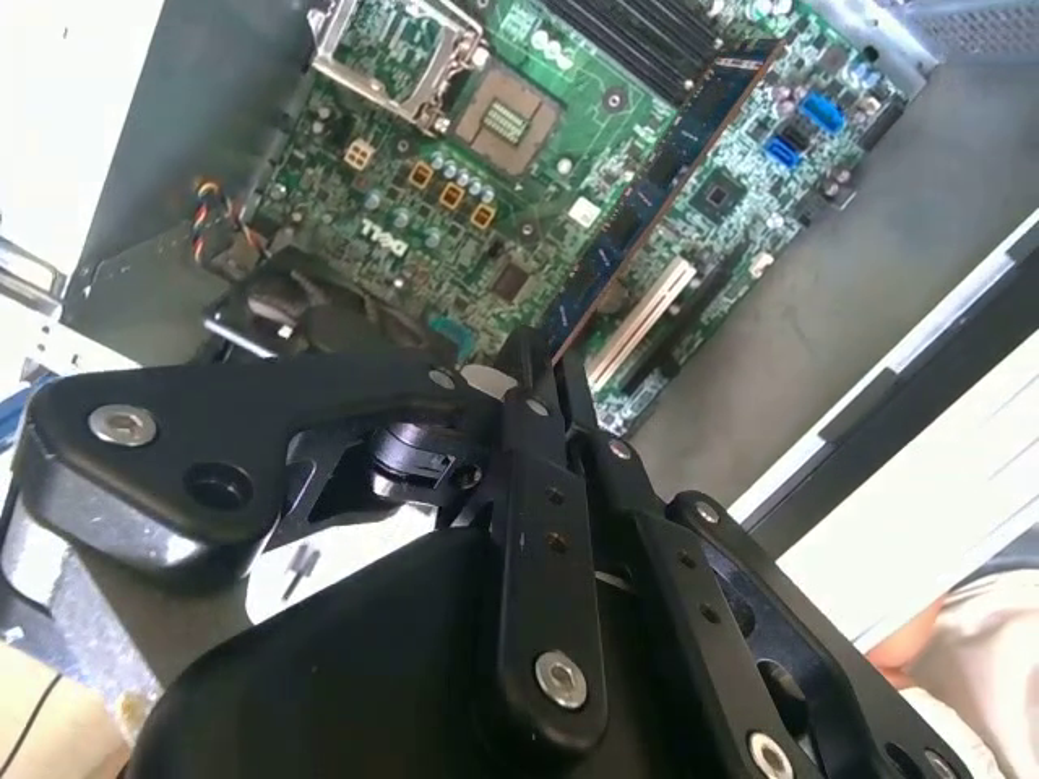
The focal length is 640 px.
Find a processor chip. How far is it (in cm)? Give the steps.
Position in the image: (507, 122)
Edges: (484, 158), (529, 83)
Span in pixels = √((529 − 484)² + (158 − 83)²) = 87 px
True span ≈ 4.1 cm
Distance = focal length × true span / span in pixels = 640 × 4.1 / 87 = 30.2 cm
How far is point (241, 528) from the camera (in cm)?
6.7
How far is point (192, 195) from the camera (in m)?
0.266
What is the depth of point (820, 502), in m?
0.228
